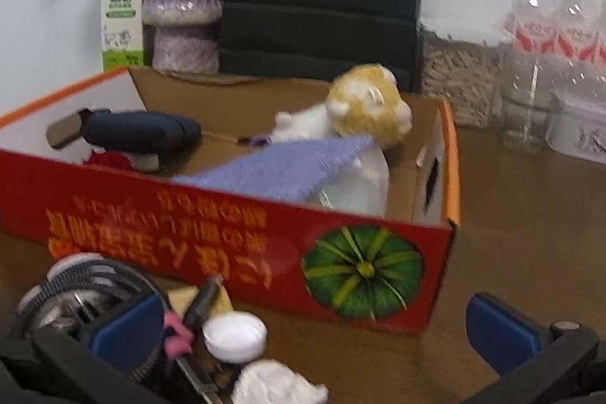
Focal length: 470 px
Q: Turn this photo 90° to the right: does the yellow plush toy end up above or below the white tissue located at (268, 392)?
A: below
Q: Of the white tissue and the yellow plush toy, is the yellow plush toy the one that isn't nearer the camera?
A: yes
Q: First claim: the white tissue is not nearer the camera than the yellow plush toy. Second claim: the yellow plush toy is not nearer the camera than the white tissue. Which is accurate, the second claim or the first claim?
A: the second claim
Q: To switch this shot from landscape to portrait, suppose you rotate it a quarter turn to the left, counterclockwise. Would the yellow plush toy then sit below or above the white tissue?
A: above
